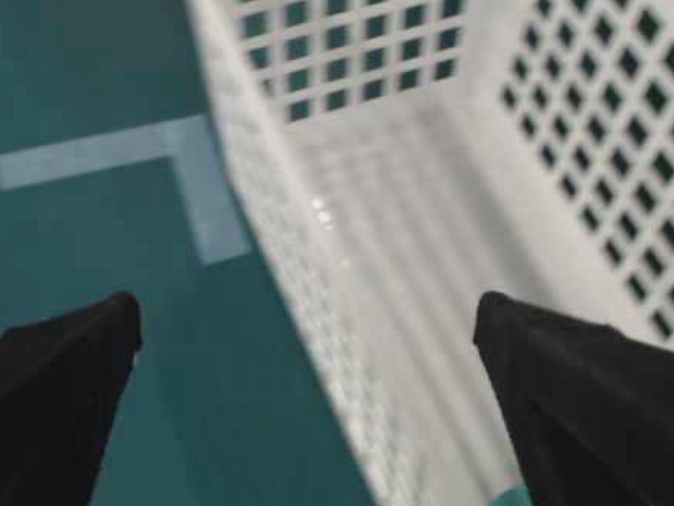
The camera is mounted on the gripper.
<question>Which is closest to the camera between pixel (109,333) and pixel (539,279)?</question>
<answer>pixel (109,333)</answer>
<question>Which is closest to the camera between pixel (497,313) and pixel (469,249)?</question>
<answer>pixel (497,313)</answer>
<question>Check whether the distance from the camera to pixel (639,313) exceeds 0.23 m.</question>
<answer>yes</answer>
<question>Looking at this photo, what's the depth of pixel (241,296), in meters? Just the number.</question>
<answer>0.363</answer>
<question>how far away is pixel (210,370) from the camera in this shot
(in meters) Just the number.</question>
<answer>0.346</answer>
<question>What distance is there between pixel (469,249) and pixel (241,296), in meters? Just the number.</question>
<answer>0.088</answer>
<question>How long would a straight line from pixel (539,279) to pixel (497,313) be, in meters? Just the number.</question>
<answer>0.234</answer>
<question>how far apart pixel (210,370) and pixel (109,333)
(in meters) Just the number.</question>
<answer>0.210</answer>
